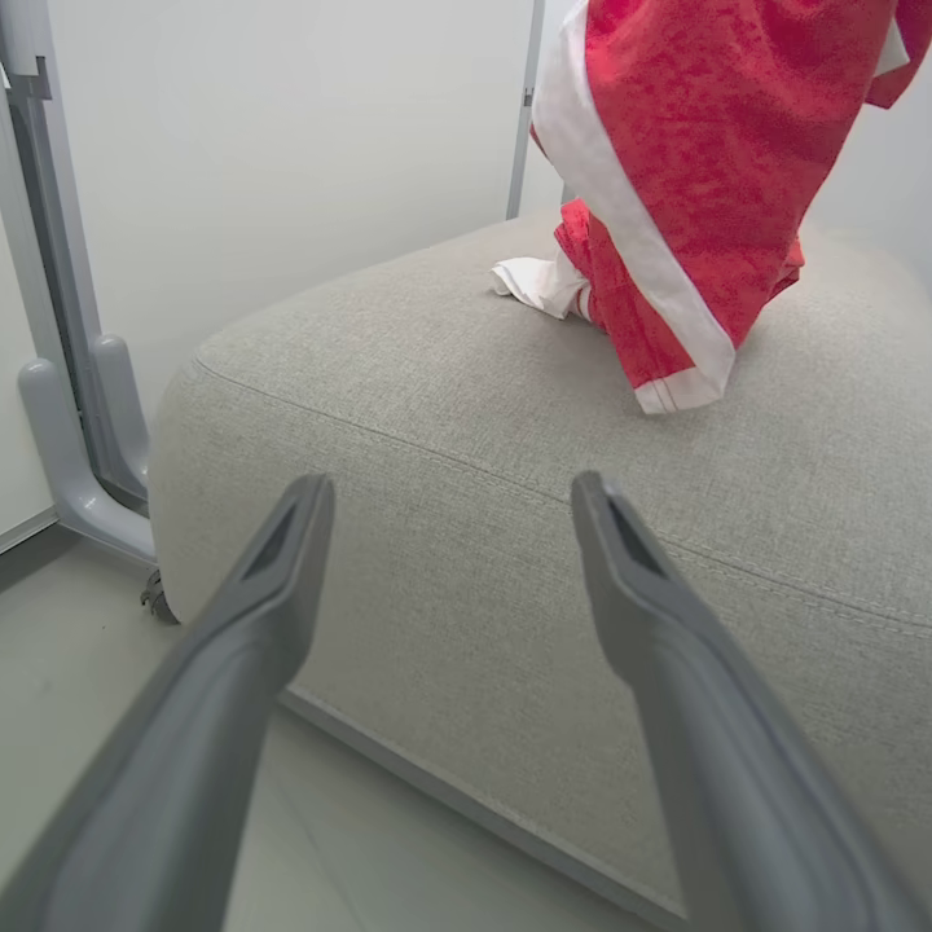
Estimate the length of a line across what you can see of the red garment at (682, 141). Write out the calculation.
True size ≈ 13.1 cm
Edge pixels: (545, 63), (804, 211)
Size in the image = √((804 - 545)² + (211 - 63)²) = 298 px
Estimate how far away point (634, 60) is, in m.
0.252
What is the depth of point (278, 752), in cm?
54.7
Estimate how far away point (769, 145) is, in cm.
25.9
